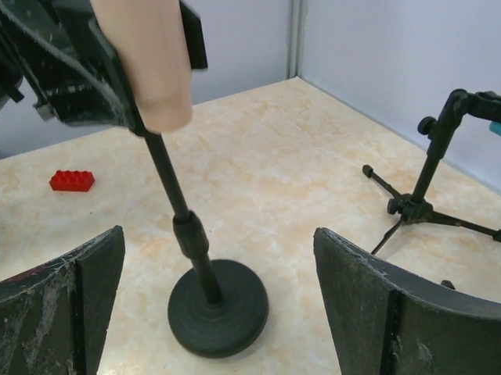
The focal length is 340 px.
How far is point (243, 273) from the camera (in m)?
0.39
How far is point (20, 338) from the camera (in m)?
0.07
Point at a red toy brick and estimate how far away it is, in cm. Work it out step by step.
Position in the image: (70, 180)
Edge pixels: (50, 180), (94, 181)
Size in the image = √((94 − 50)² + (181 − 180)²) = 44 px
Real size ≈ 7.1 cm
Depth = focal length × real size ÷ size in the image = 340 × 7.1 ÷ 44 = 54.9 cm
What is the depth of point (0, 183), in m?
0.59
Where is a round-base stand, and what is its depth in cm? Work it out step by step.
Position in the image: (217, 328)
Edge pixels: (171, 329), (265, 290)
Size in the image = √((265 − 171)² + (329 − 290)²) = 102 px
Real size ≈ 10.8 cm
Depth = focal length × real size ÷ size in the image = 340 × 10.8 ÷ 102 = 36.0 cm
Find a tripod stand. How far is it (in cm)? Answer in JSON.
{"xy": [484, 105], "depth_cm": 33.4}
